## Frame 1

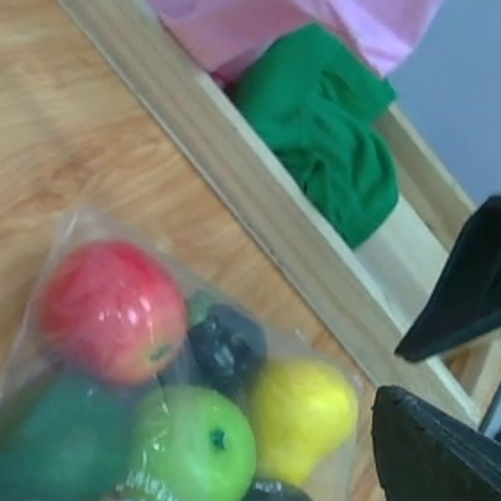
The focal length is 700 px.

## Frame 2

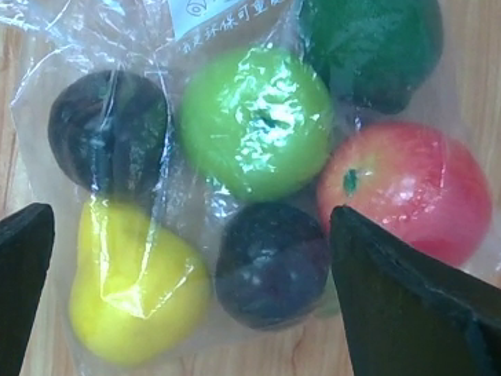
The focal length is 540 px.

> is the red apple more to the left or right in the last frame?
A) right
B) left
A)
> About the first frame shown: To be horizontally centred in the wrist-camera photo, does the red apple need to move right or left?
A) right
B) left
A)
